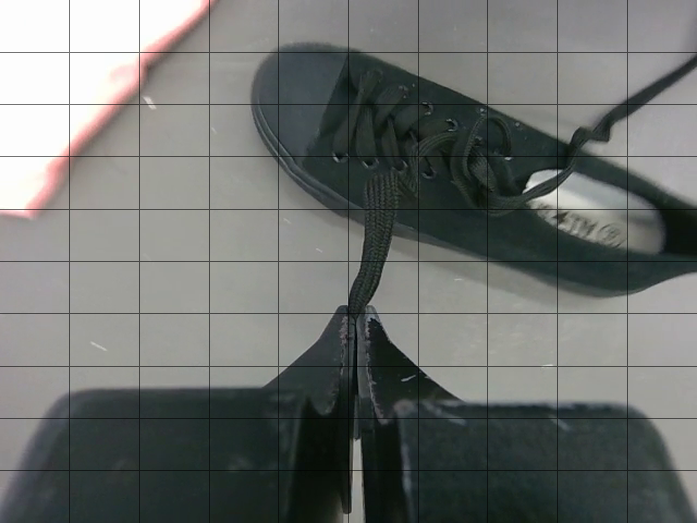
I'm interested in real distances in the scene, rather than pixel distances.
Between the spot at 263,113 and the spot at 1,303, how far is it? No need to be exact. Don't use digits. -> Twenty-three centimetres.
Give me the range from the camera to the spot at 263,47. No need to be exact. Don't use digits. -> Twenty-eight centimetres.
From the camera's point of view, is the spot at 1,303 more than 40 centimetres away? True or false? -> False.
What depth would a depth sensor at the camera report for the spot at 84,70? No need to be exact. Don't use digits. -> Twenty-seven centimetres.
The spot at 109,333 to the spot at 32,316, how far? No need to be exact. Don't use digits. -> Six centimetres.
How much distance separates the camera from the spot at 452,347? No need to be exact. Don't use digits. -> Twenty-six centimetres.
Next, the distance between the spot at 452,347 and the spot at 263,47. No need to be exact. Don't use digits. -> Twenty-three centimetres.
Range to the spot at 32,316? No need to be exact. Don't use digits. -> Twenty-nine centimetres.
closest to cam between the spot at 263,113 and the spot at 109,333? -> The spot at 263,113.
